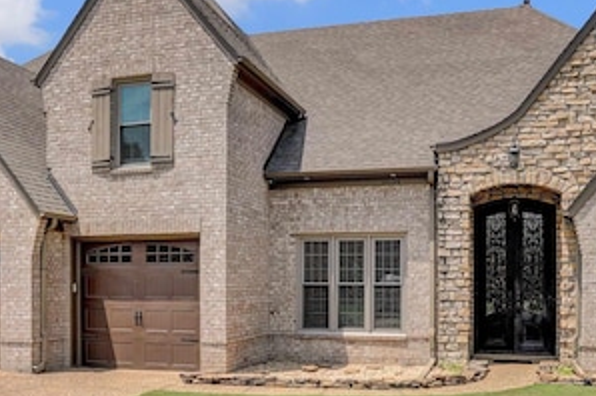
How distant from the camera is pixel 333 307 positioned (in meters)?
13.3

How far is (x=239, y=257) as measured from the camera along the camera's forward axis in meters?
12.6

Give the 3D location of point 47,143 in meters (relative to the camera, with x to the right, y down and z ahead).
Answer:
(-5.14, -1.10, 13.74)

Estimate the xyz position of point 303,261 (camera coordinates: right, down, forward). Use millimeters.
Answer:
(122, 1350, 13650)

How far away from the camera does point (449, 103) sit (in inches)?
569

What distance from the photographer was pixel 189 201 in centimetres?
1250

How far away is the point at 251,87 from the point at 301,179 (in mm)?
2135

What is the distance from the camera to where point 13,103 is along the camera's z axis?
1542 cm

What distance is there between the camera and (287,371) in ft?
39.8

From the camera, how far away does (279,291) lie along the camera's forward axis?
1365cm

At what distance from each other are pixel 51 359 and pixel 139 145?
462 centimetres

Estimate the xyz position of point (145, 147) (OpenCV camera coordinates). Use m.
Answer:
(-3.02, -0.99, 13.16)

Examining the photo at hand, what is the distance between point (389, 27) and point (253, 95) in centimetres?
598

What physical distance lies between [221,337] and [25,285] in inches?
160

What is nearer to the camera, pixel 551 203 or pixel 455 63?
pixel 551 203

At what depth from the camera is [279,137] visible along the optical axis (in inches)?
580

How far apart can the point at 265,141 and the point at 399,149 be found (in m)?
2.86

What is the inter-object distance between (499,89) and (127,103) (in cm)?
806

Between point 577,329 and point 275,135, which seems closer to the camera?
point 577,329

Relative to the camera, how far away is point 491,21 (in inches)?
667
